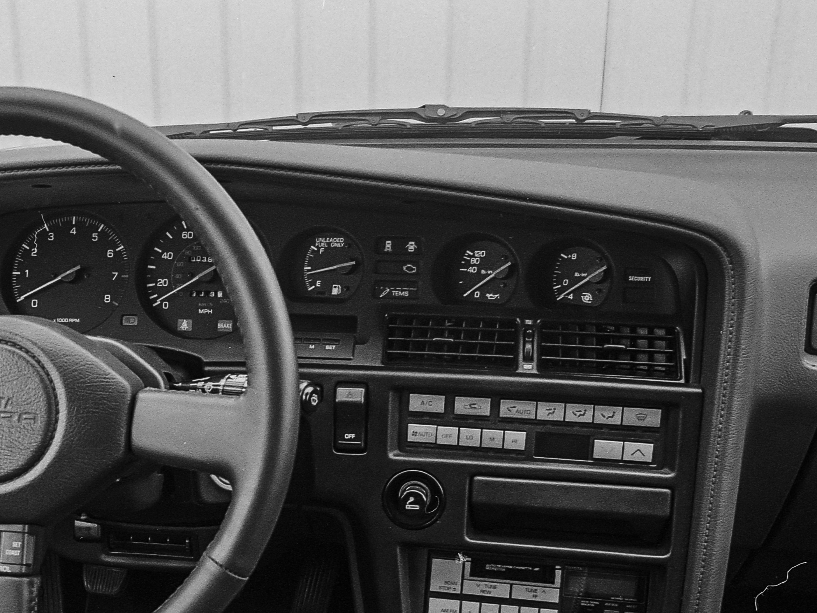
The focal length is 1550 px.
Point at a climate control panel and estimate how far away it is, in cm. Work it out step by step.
Location: (535, 429)
Edge pixels: (404, 418), (664, 438)
Apparent span = √((664 - 404)² + (438 - 418)²) = 261 px
Real span ≈ 19.7 cm
Depth = focal length · real span / apparent span = 1550 · 19.7 / 261 = 117.0 cm
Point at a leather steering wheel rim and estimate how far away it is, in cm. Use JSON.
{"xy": [65, 416], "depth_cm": 91.8}
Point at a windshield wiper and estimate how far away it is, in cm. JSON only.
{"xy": [502, 125], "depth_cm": 133.0}
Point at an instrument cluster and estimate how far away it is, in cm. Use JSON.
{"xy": [302, 252], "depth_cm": 122.1}
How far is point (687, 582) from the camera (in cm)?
117.1
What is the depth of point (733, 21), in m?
1.348
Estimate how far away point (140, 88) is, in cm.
144.0
